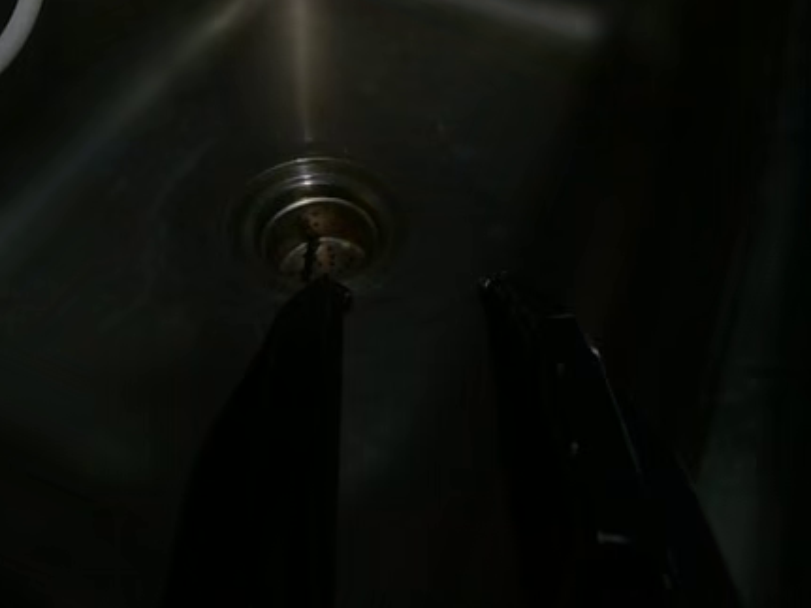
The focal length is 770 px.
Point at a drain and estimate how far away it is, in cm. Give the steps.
Pixel: (317, 217)
Edges: (236, 225), (394, 221)
Size in pixels = sqrt((394 - 236)^2 + (225 - 221)^2) = 158 px
Physical size: about 9.0 cm
Depth = focal length * physical size / size in pixels = 770 * 9.0 / 158 = 43.9 cm
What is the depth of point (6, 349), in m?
0.374
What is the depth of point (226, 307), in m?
0.396
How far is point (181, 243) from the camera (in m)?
0.421
